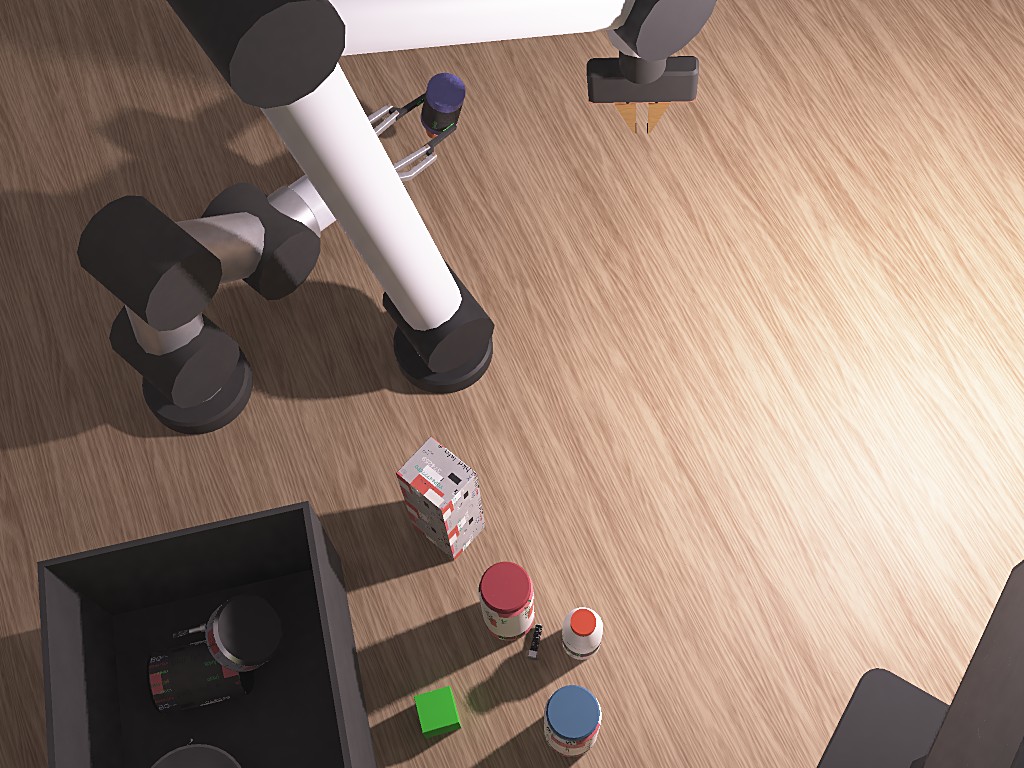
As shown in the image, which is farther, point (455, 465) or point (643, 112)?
point (643, 112)

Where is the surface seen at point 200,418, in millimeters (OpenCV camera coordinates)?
(-414, 46, 1527)

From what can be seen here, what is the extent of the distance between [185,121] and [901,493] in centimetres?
118.7

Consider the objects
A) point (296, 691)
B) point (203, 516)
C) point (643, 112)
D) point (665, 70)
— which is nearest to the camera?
point (665, 70)

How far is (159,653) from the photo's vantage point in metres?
1.37

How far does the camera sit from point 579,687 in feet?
4.18

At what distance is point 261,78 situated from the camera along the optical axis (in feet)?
2.96

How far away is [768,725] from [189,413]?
838 mm

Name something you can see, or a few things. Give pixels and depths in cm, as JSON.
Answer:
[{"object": "bolt", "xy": [535, 643], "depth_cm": 141.0}, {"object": "jar", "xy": [507, 600], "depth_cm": 130.2}]

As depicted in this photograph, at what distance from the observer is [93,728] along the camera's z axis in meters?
1.29

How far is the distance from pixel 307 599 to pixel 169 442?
0.30 m

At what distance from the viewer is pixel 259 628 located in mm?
1342

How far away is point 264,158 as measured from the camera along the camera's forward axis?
1.75 metres

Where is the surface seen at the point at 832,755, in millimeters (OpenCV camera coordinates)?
(375, 435, 1346)

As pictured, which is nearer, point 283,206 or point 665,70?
point 665,70

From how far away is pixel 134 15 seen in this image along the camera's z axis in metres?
1.88

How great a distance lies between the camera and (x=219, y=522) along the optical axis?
4.164ft

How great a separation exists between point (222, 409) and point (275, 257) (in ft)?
0.72
